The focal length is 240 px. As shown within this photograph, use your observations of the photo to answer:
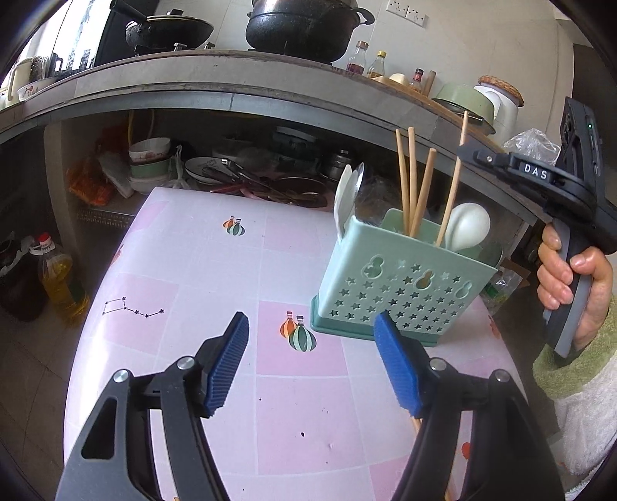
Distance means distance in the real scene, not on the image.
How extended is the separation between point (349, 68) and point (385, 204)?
527 millimetres

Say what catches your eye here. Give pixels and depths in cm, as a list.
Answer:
- pink worktop [216,262]: 30.8 cm
- white spoon [467,226]: 21.5 cm
- mint-green utensil caddy [401,285]: 22.4 cm

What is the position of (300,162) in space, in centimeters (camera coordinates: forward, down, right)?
(79.9, -34.8, -2.7)

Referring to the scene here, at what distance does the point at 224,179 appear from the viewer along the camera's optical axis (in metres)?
0.537

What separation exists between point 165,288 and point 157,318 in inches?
1.80

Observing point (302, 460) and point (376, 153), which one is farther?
point (376, 153)

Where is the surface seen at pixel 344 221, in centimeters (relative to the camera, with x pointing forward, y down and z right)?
(20.9, -3.4, 3.3)

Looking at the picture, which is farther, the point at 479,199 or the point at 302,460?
the point at 479,199

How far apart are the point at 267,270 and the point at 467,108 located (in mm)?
654

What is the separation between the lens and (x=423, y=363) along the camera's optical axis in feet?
0.244

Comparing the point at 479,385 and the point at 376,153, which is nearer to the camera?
the point at 479,385

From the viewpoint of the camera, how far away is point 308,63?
0.289 metres

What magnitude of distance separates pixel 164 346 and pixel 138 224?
0.245m

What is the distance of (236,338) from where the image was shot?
9.8cm

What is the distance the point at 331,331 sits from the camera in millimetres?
266

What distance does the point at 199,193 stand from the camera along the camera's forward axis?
0.446 metres

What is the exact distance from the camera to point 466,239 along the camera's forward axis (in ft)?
0.709

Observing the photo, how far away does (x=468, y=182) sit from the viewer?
45.4 centimetres
